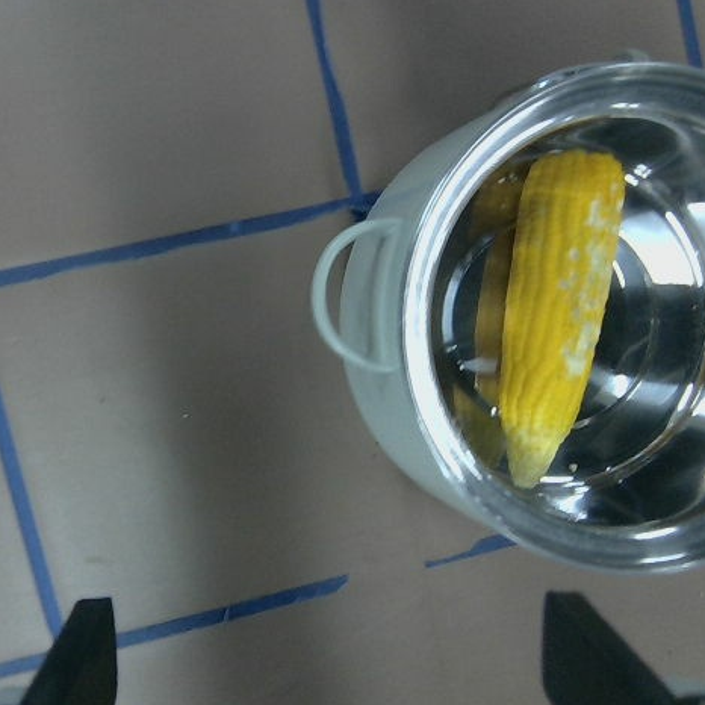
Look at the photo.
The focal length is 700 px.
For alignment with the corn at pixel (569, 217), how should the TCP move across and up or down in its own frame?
right: 138 millimeters, then up: 107 millimeters

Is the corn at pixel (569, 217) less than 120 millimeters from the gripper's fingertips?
no

